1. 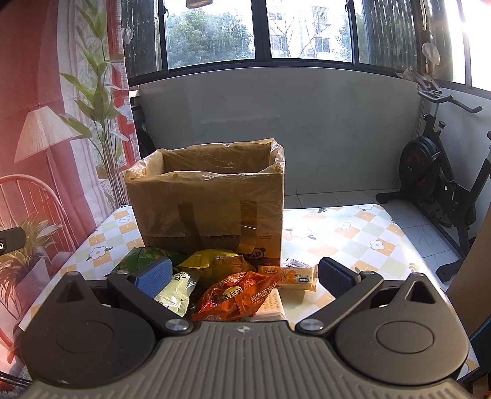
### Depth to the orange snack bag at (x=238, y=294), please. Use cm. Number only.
30

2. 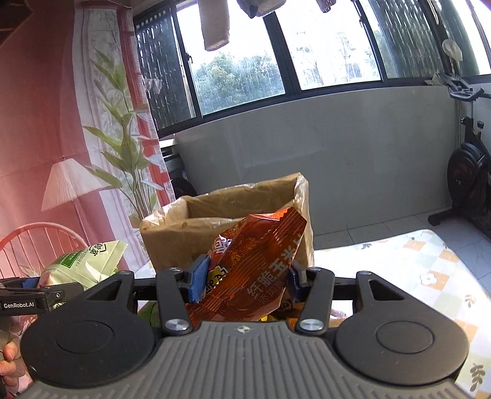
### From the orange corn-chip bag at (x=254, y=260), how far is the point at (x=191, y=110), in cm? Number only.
180

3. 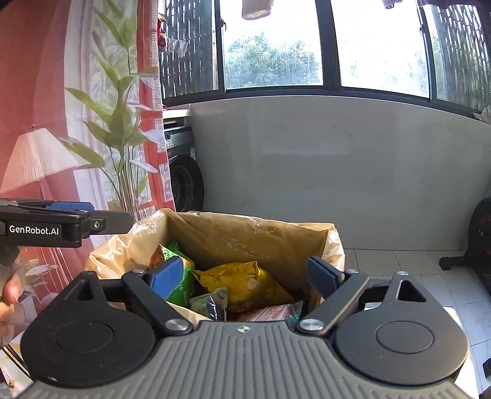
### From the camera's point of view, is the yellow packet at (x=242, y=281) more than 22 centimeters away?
Yes

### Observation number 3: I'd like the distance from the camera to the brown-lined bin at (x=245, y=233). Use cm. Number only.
35

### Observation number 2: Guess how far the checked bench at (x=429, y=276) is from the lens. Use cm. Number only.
33

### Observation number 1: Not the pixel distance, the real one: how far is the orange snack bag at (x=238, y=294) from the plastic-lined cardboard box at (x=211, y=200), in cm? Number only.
16

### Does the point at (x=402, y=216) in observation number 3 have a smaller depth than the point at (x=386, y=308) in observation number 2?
No

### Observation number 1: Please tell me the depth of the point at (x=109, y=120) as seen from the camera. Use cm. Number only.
72

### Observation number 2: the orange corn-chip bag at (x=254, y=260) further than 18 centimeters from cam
No

